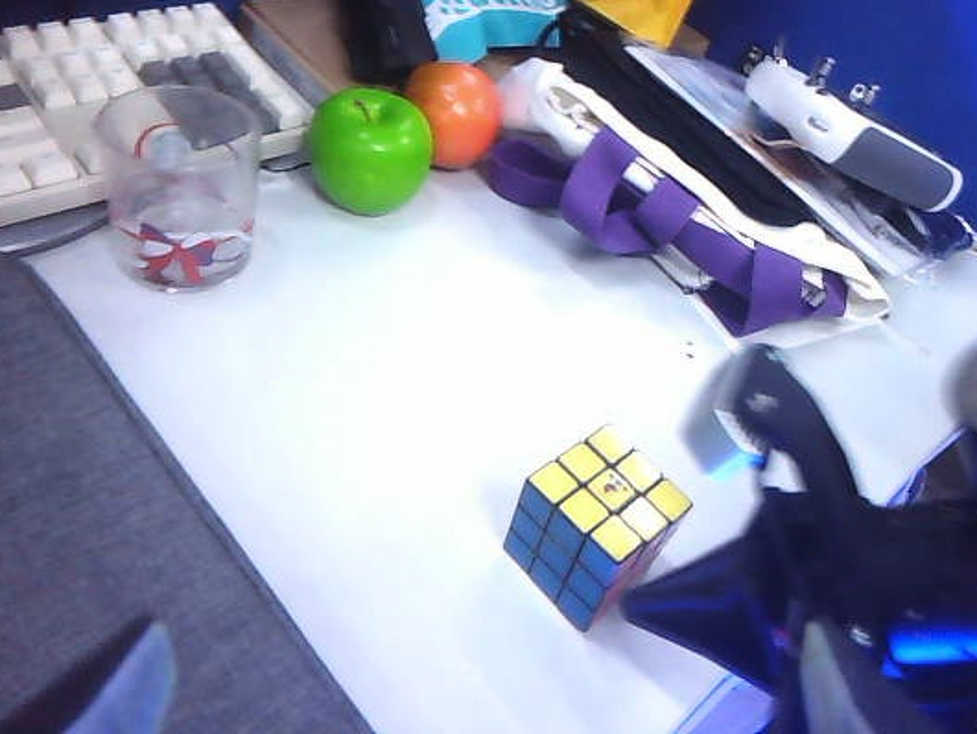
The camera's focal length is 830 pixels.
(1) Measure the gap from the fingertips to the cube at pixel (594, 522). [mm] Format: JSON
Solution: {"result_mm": 273}
